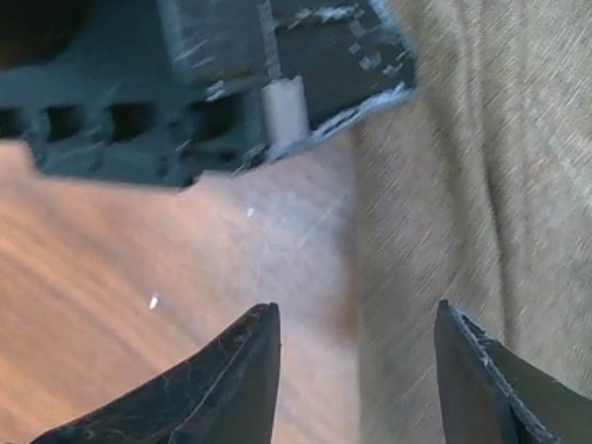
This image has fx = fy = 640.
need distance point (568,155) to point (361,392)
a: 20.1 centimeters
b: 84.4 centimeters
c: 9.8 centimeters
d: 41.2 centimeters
c
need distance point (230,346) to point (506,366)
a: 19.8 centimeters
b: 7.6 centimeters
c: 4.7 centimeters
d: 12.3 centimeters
c
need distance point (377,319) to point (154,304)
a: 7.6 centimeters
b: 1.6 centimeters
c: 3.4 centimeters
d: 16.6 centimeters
a
